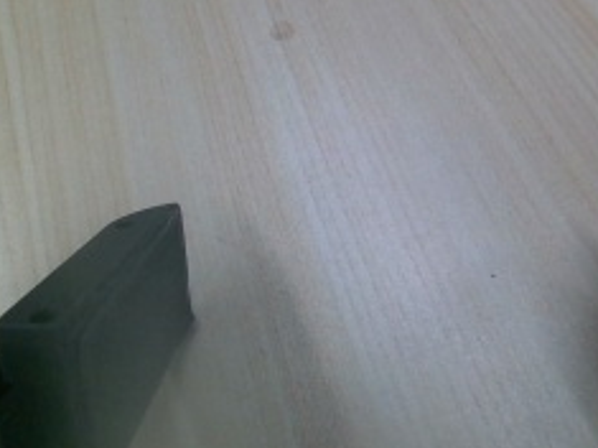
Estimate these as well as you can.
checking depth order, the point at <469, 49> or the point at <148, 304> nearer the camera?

The point at <148, 304>

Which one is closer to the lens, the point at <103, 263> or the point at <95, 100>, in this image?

The point at <103, 263>

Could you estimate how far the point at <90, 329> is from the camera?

6.5 centimetres

